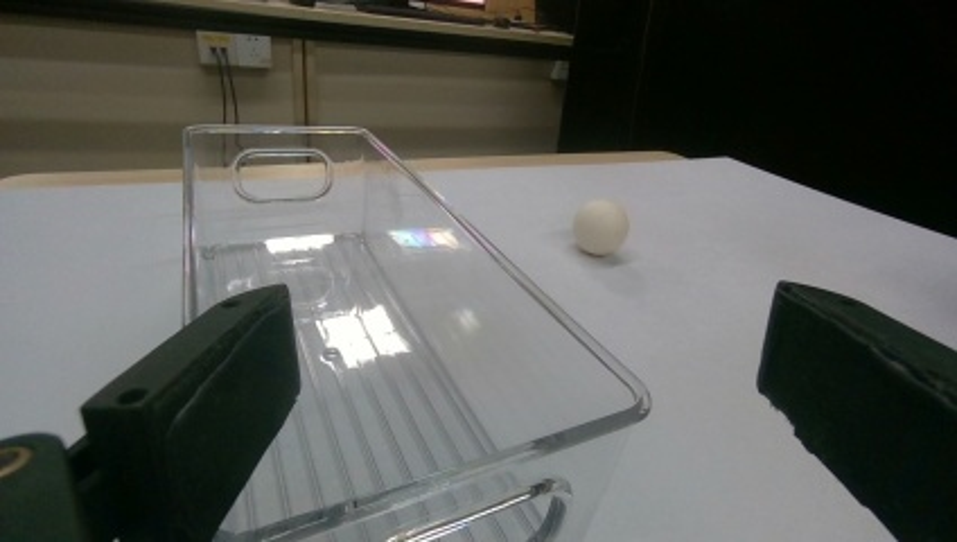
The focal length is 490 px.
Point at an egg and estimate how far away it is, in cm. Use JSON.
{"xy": [601, 229], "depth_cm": 33.8}
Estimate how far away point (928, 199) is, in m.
0.835
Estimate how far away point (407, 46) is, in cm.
144.5
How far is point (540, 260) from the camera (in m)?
0.341
